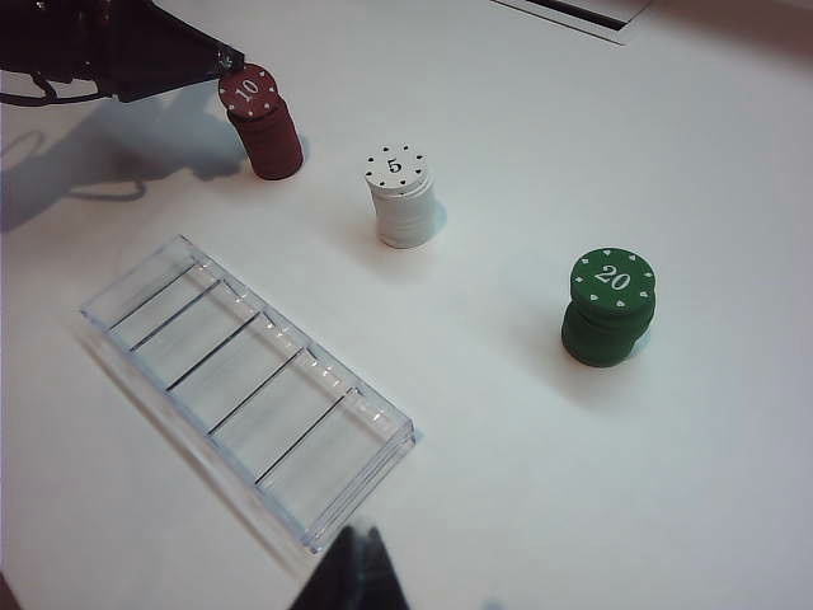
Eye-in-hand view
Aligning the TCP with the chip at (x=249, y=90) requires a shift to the left.
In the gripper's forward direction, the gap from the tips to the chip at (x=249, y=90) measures 0.344 m.
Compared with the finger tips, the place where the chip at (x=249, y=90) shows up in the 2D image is higher.
